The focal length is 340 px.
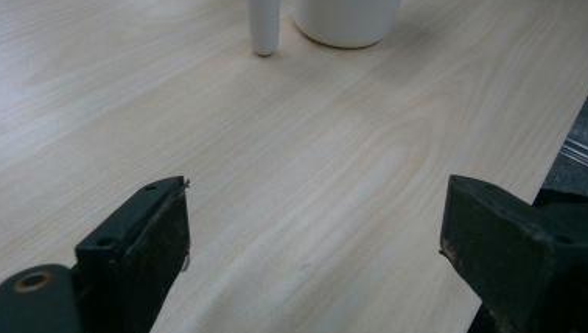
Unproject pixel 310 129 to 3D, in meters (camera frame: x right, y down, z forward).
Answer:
(0.009, -0.019, 0.178)

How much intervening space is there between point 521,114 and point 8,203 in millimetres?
263

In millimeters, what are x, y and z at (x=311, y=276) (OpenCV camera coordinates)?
(7, 43, 130)

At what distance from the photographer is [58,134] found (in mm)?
167

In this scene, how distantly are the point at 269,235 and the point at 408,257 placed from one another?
0.057 m

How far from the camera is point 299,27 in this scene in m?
0.229

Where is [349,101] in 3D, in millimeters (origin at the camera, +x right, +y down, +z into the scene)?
(31, -37, 193)

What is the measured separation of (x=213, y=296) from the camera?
0.405ft

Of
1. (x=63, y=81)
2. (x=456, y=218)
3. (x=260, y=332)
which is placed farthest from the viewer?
(x=63, y=81)

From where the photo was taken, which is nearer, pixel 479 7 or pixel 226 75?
pixel 226 75

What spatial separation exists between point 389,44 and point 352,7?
0.152 feet

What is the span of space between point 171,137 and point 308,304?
0.343 feet

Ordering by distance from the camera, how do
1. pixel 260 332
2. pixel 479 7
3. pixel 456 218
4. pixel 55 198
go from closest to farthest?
pixel 456 218
pixel 260 332
pixel 55 198
pixel 479 7

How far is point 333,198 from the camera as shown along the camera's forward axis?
0.501 feet

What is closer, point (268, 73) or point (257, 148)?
point (257, 148)

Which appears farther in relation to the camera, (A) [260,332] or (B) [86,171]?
(B) [86,171]

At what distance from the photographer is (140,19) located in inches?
9.26

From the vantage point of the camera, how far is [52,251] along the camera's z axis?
5.13 inches

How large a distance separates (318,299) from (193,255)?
0.168 feet

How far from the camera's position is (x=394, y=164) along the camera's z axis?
0.547 ft

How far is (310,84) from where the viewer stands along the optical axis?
0.200 meters

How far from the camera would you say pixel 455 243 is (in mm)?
89

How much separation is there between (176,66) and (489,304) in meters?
0.197
